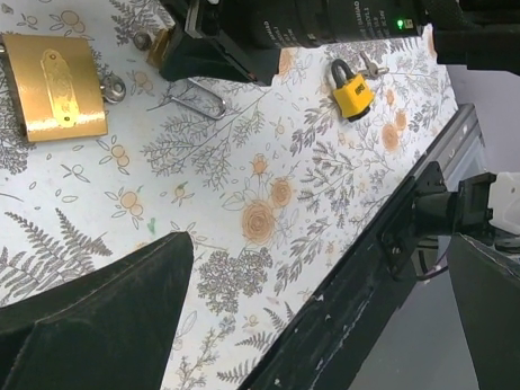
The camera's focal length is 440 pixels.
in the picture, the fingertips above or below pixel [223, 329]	above
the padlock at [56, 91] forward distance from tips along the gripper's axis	144 millimetres
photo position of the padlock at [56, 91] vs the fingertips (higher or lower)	higher
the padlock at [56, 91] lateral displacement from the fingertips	170 millimetres left
